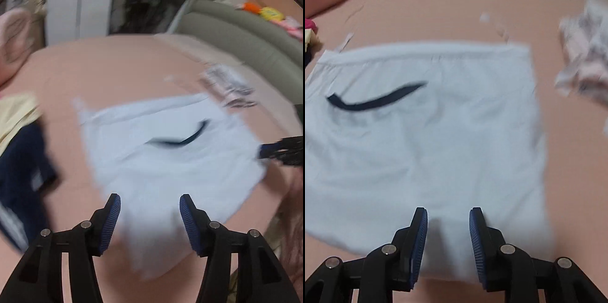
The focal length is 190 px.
Checking: how far is the point at x=329, y=150 from my camera right now? A rough figure will do. Tell me briefly.

Estimated at 189 millimetres.

Which is nearer to us in this shot, the point at x=450, y=74 or the point at x=552, y=37? Tell me briefly.

The point at x=450, y=74 is in front.

How far is the point at x=538, y=45 from where the picture was taken? A rough figure will do. Tell me briefly.

Roughly 246 millimetres from the viewpoint.

Relative to the camera, is the point at x=339, y=140 farther off than the point at x=531, y=180? True or false?

True

